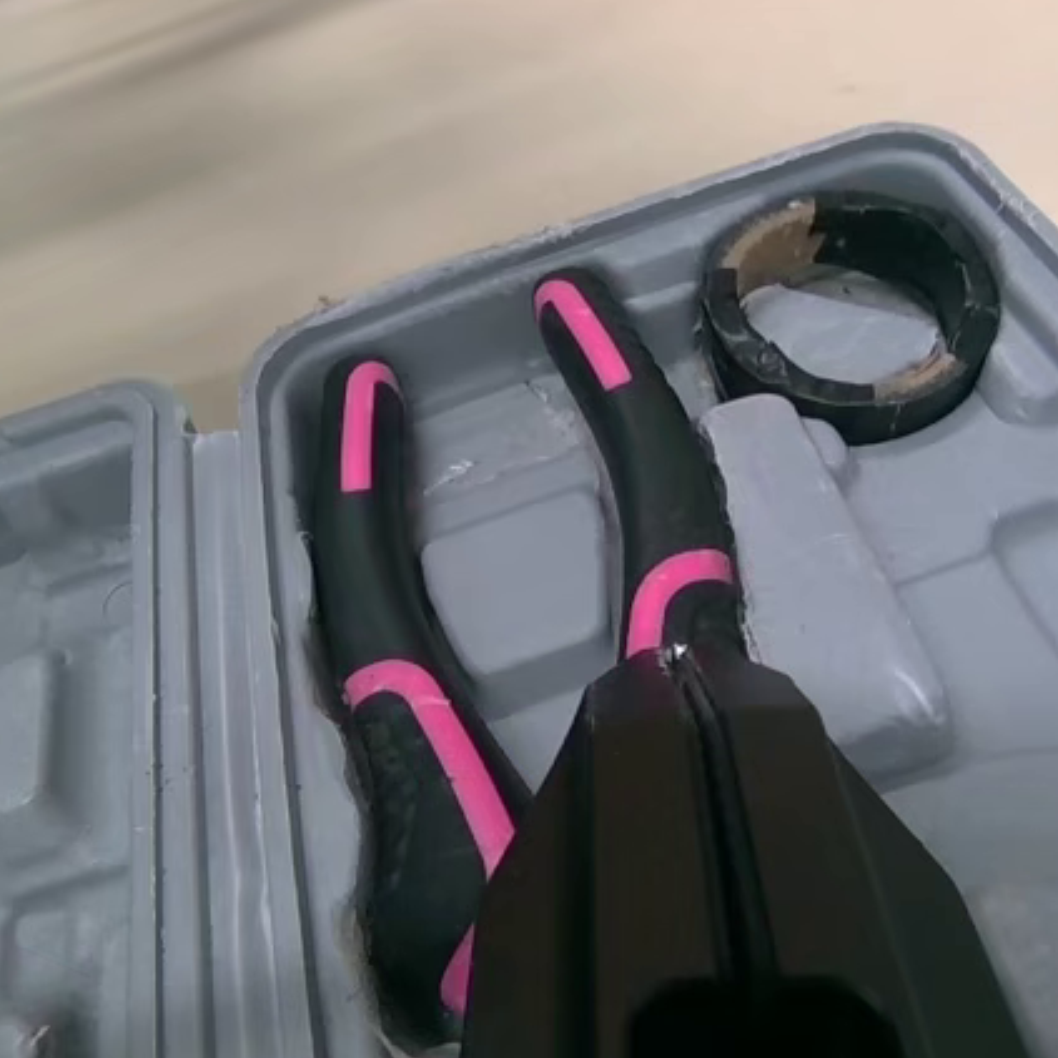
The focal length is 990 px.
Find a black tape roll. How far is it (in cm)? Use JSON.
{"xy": [906, 244], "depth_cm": 15.2}
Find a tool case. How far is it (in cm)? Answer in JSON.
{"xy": [68, 953], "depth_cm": 11.7}
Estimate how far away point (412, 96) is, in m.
0.241
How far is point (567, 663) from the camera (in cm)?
13.3
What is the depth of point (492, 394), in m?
0.166
